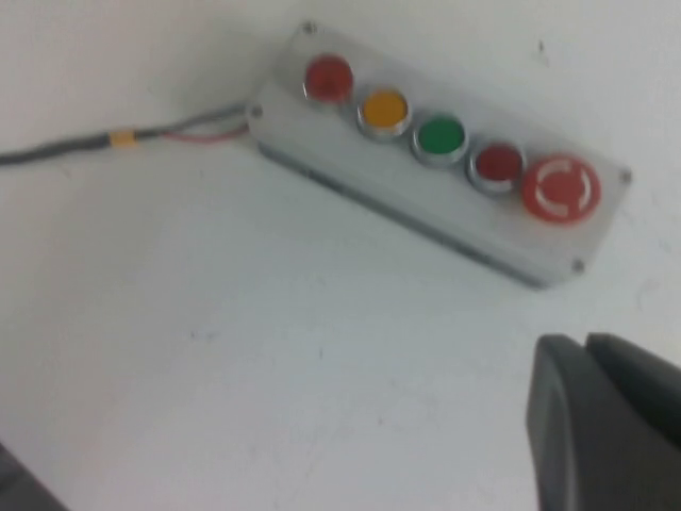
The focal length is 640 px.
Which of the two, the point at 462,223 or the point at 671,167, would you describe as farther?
the point at 671,167

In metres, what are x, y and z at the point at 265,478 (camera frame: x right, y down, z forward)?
(-0.039, 0.128, 0.381)

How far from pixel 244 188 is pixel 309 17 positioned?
125 millimetres

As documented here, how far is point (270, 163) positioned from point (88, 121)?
0.12m

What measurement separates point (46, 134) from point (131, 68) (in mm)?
70

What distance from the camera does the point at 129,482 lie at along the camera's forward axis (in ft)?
1.26

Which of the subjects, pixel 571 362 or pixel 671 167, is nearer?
pixel 571 362

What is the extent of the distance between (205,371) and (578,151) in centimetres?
25.1

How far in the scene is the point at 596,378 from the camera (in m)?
0.09

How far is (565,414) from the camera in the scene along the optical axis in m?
0.07

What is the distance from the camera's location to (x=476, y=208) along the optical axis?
34.7cm

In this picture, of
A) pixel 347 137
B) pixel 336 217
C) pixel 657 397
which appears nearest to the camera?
pixel 657 397

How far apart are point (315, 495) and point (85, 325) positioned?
17.4cm

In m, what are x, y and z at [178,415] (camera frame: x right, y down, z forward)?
(-0.092, 0.092, 0.388)

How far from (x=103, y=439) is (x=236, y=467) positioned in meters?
0.08

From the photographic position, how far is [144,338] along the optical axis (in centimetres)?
39.6

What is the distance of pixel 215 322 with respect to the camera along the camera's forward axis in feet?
1.30

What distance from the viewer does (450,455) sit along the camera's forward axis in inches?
15.00

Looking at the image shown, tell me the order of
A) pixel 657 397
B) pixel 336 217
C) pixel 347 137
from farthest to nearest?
pixel 336 217 → pixel 347 137 → pixel 657 397

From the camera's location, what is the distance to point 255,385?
15.36 inches

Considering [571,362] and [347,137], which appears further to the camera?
[347,137]

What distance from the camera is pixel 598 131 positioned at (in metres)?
0.41

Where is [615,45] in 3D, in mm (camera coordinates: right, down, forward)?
(185, -143, 424)
